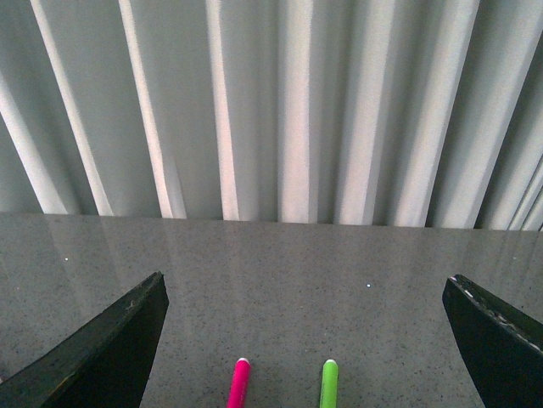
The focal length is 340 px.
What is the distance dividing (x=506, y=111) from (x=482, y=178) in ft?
0.38

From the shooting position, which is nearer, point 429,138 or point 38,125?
point 429,138

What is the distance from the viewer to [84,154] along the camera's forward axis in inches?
24.03

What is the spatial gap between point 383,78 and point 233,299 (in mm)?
391

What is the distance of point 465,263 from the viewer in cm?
54.7

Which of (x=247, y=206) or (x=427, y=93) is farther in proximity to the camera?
(x=247, y=206)

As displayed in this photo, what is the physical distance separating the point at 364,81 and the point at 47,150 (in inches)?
22.99

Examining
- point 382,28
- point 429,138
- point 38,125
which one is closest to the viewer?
point 382,28

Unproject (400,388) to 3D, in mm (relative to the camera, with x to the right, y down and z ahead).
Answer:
(136, 192, 356)

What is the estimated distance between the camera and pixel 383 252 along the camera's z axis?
1.880 ft

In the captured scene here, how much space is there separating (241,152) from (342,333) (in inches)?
13.43

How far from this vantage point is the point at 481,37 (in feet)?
1.62

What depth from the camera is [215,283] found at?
1.672ft

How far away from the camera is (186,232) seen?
63.1 cm

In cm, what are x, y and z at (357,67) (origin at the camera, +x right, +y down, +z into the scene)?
(13.3, -21.9, 52.4)

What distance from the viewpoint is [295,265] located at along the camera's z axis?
544 mm

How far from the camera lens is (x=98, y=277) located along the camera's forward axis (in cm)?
52.4

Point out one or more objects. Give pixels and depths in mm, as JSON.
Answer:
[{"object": "green pen", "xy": [328, 385], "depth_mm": 349}]
